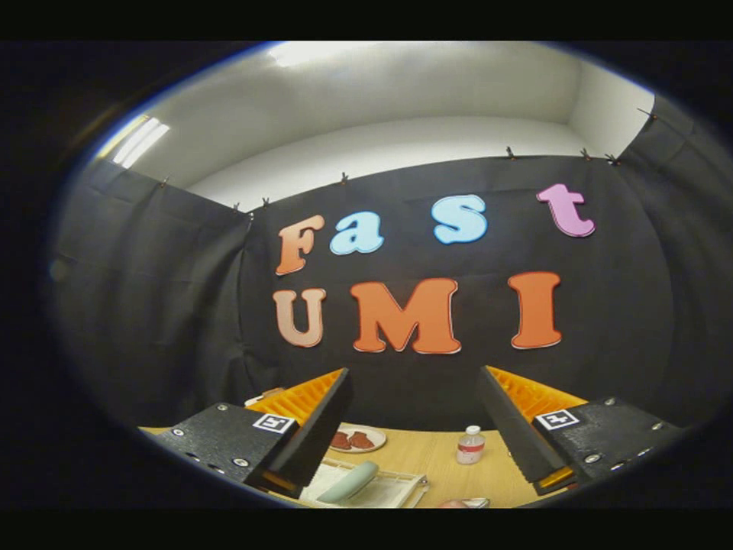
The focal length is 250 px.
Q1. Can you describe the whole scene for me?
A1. A wide, fisheye view looks between two black and orange gripper jaws towards a light wooden table holding a few items. Behind it hangs a black cloth backdrop with large colourful letters, and a pale ceiling with a bright light shows above.

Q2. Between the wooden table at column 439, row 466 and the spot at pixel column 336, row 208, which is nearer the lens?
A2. wooden table at column 439, row 466

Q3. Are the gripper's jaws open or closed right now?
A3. The gripper's jaws are open, with a wide gap between them.

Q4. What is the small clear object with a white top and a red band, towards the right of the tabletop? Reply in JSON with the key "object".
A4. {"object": "bottle"}

